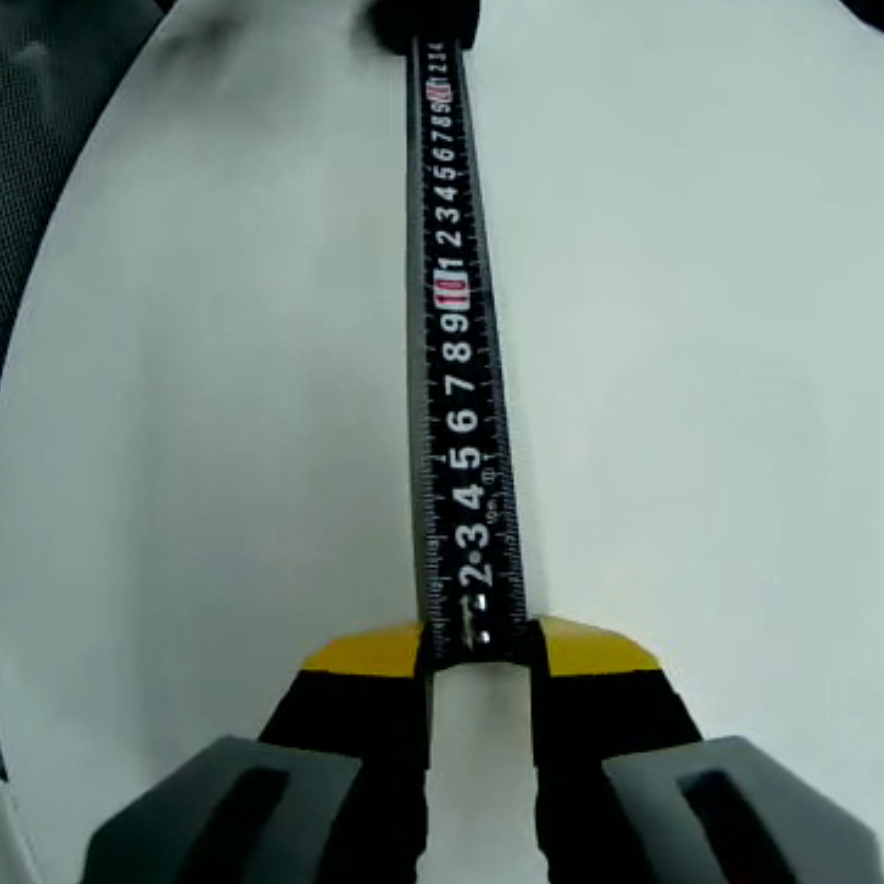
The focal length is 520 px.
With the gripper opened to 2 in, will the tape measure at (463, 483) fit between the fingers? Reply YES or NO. YES
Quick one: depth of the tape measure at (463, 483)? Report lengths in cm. Approximately 13 cm
